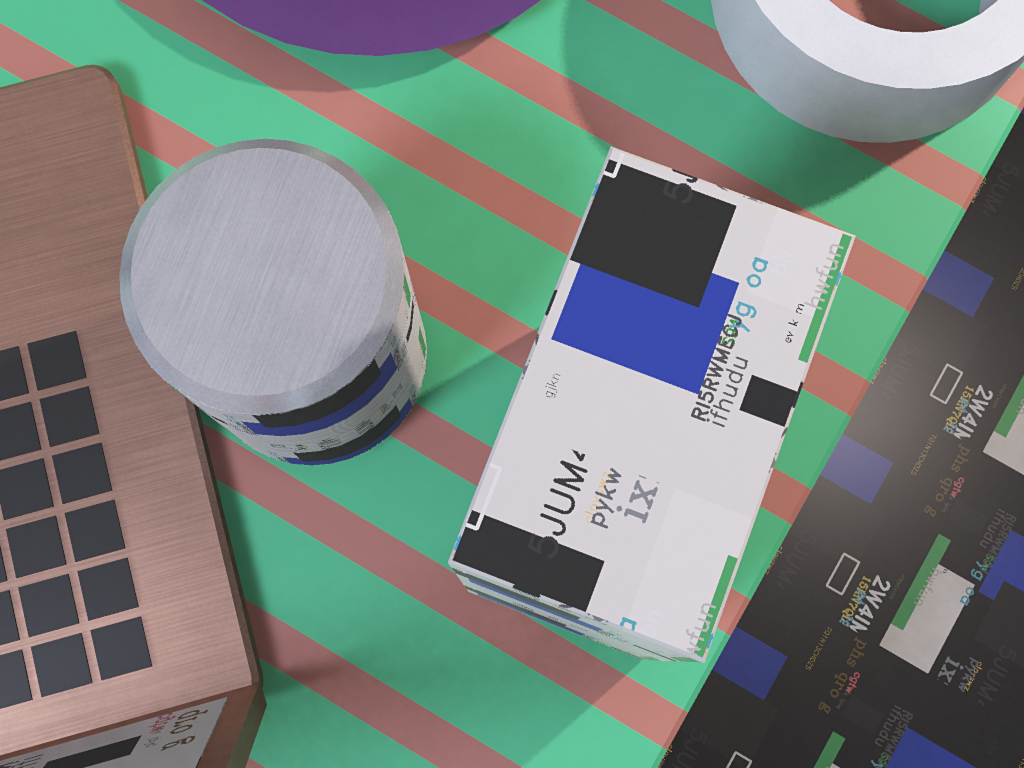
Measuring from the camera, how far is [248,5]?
488mm

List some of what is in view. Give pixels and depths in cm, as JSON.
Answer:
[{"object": "box", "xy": [651, 411], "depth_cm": 32.2}]

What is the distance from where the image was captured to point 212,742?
1.300ft

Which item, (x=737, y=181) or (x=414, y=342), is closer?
(x=414, y=342)

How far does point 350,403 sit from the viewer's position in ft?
1.288

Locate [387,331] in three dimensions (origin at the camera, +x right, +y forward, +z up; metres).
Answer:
(-0.032, 0.372, 0.014)

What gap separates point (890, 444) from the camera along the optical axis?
3.773 ft

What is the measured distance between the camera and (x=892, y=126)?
1.570ft

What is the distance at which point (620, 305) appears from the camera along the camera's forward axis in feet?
1.071

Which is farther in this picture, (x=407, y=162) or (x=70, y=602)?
(x=407, y=162)

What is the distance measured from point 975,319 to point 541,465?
36.54 inches

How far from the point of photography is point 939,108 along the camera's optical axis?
0.466 meters

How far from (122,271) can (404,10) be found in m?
0.164

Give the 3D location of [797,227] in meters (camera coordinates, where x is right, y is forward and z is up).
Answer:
(0.065, 0.330, 0.036)

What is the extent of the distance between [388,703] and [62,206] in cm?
19.5

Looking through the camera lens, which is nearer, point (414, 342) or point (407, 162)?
point (414, 342)

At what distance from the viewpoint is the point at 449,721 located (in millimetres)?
458

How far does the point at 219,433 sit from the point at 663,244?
202 mm
